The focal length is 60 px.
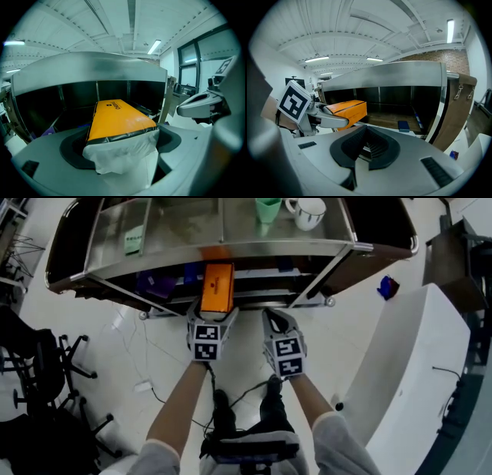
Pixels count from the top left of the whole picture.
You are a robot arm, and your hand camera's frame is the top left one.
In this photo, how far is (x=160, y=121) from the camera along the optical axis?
1.605 feet

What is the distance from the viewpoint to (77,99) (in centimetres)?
46.9

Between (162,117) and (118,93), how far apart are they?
53.0 centimetres

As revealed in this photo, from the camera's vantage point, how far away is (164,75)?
27.6 centimetres

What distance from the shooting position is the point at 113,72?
0.14m

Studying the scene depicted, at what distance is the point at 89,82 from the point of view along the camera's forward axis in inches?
19.38

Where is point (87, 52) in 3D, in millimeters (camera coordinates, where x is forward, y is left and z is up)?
(102, 82, 105)

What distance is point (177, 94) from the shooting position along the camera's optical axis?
1.35 m

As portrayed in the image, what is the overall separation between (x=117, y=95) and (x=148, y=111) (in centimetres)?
38.2

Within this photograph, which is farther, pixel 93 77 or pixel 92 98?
pixel 92 98

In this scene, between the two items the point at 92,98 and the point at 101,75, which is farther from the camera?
the point at 92,98

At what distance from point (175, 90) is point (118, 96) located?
6.597ft

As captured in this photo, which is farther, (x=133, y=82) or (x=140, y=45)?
(x=140, y=45)

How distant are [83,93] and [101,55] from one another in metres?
0.49

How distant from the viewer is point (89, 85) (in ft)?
1.63

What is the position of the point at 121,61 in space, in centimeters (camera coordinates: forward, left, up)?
(14.6, 0.3, 10.3)

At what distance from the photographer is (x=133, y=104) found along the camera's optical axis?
579 millimetres
